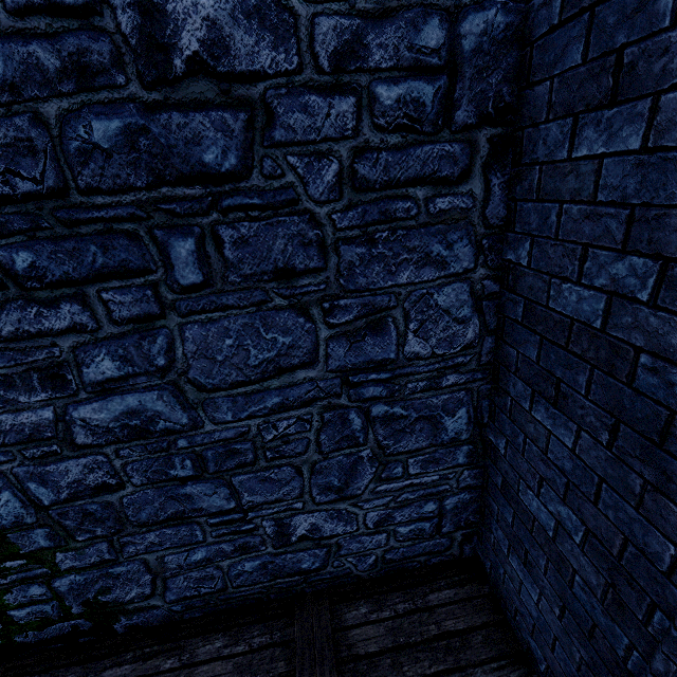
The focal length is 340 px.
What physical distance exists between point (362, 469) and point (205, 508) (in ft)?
4.34

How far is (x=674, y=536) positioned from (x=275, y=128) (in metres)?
2.64

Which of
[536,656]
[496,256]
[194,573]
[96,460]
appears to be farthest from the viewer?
[194,573]

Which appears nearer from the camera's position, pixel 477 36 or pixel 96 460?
pixel 477 36

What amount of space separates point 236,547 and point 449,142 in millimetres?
3522

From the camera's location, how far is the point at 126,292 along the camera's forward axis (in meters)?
2.03

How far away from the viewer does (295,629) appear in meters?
3.11

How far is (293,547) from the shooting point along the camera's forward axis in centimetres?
311

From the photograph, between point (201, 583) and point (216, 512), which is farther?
point (201, 583)

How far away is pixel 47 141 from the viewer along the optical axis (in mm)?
1696

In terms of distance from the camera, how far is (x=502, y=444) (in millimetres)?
2648

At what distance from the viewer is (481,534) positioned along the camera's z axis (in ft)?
10.8

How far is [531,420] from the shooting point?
7.36 feet

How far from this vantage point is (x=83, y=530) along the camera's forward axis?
269 centimetres

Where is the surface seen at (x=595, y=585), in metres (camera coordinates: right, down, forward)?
(1.44, 1.39, 1.91)

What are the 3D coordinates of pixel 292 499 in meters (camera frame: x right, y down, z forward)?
(-0.39, 1.37, 2.87)

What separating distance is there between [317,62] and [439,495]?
3.33 metres

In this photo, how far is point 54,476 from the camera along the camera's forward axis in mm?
2459

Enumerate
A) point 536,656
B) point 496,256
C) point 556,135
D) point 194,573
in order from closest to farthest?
1. point 556,135
2. point 496,256
3. point 536,656
4. point 194,573

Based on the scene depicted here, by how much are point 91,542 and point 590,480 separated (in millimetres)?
3597

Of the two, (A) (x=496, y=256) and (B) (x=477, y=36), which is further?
(A) (x=496, y=256)

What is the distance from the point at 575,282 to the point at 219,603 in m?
4.00

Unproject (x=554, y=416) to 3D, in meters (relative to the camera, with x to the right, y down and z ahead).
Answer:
(1.29, 0.46, 2.01)
